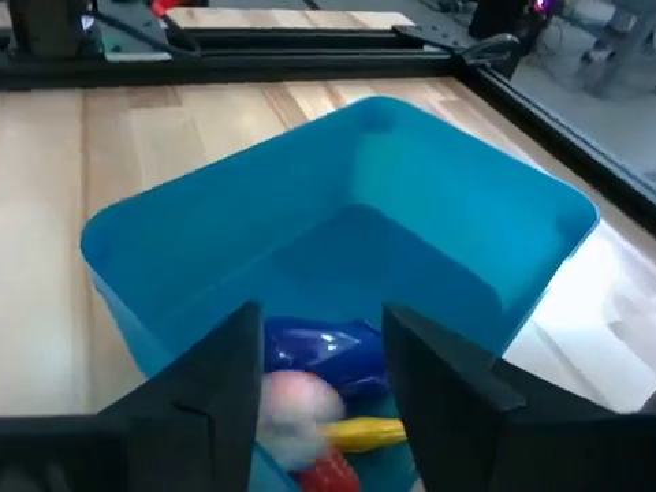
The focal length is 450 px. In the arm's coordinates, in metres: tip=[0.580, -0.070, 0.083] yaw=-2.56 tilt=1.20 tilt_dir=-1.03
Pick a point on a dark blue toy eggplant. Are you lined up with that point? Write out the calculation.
Dark blue toy eggplant: at (325, 349)
Going straight down, the gripper lands at: (296, 460)
Error right in the image ≈ 0.008 m
Error up in the image ≈ 0.028 m
Image right, in the arm's axes = (cos(yaw), sin(yaw)) = (cos(-2.56), sin(-2.56)) = (-0.836, -0.549)
Image up, in the arm's axes = (-sin(yaw), cos(yaw)) = (0.549, -0.836)
Move = error right * image right + error up * image up = 0.008 * (-0.836, -0.549) + 0.028 * (0.549, -0.836) = (0.009, -0.028) m
Goal = tip + move = (0.580, -0.070) + (0.009, -0.028) = (0.589, -0.098) m
Distance to move = sqrt(0.009^2 + (-0.028)^2) = 0.029 m
Lined up (within 0.02 m)? 0.029 >= 0.02, so no
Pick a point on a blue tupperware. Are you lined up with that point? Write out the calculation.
Blue tupperware: at (371, 211)
Going straight down, the gripper lands at: (296, 460)
Error right in the image ≈ 0.046 m
Error up in the image ≈ 0.147 m
Image right, in the arm's axes = (cos(yaw), sin(yaw)) = (cos(-2.56), sin(-2.56)) = (-0.836, -0.549)
Image up, in the arm's axes = (-sin(yaw), cos(yaw)) = (0.549, -0.836)
Move = error right * image right + error up * image up = 0.046 * (-0.836, -0.549) + 0.147 * (0.549, -0.836) = (0.042, -0.148) m
Goal = tip + move = (0.580, -0.070) + (0.042, -0.148) = (0.622, -0.218) m
Distance to move = sqrt(0.042^2 + (-0.148)^2) = 0.154 m
Lined up (within 0.02 m)? 0.154 >= 0.02, so no
